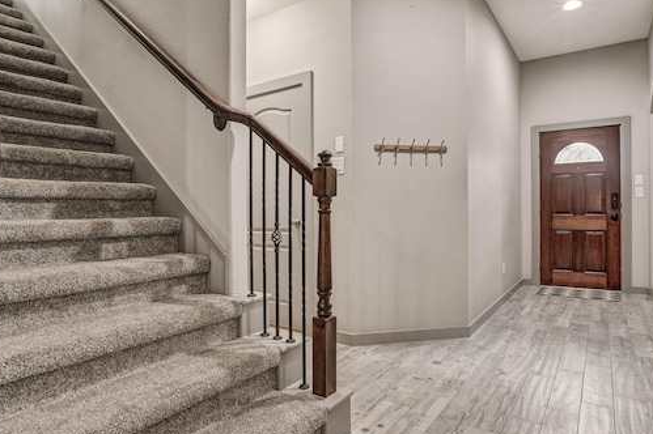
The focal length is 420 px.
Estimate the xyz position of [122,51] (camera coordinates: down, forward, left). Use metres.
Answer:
(-1.00, 2.59, 1.23)

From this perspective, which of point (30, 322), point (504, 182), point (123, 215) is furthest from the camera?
point (504, 182)

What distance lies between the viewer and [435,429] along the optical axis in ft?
6.10

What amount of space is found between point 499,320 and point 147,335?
9.91 ft

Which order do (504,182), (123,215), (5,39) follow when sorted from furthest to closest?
(504,182) > (5,39) > (123,215)

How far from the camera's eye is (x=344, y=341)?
10.1 feet

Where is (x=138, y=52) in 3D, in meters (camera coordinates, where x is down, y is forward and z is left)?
(-0.96, 2.50, 1.09)

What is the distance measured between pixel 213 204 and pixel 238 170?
22cm

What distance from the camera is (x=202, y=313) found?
1.80 meters

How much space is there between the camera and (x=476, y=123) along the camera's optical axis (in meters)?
3.44

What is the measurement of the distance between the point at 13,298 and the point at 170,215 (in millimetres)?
920

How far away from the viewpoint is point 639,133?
4.34 m

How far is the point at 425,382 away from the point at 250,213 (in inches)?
54.5

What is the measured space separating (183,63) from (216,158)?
1.88 feet

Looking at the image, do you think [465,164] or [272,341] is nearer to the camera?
[272,341]

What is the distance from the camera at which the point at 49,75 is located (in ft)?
9.59

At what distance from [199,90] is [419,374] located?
199 centimetres

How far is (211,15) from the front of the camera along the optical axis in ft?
6.94

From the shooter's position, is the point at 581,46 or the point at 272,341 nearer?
the point at 272,341

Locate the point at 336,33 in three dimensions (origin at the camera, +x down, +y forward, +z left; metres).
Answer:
(-1.37, 3.06, -0.08)

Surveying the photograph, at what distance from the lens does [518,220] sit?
4.98m

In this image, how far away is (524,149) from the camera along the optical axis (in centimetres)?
512
